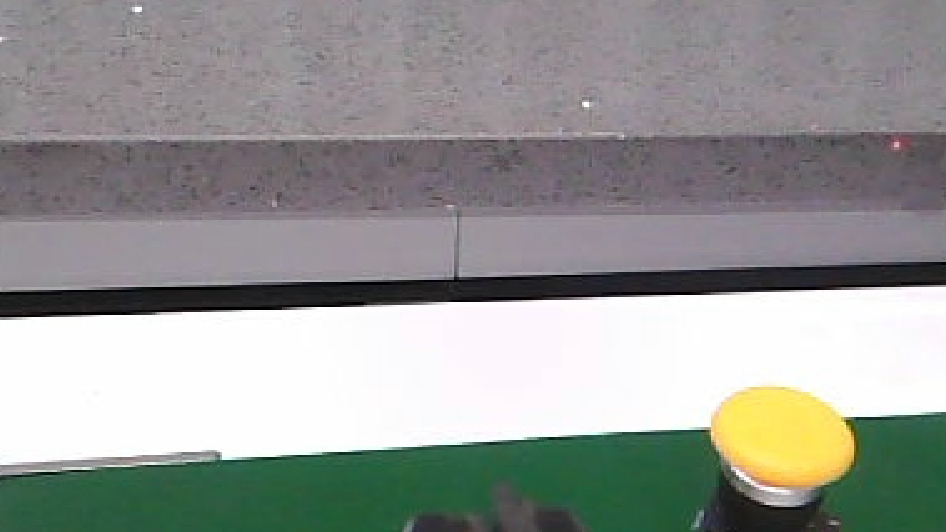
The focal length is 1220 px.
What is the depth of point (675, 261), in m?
0.64
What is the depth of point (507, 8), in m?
0.69
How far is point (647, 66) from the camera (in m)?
0.64
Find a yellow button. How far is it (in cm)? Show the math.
Position in the image: (777, 435)
Endpoints: (712, 438), (852, 438)
Size in pixels = 852 - 712 = 140 px
Actual size: about 3.7 cm
Distance = focal length * actual size / size in pixels = 1220 * 3.7 / 140 = 32.2 cm
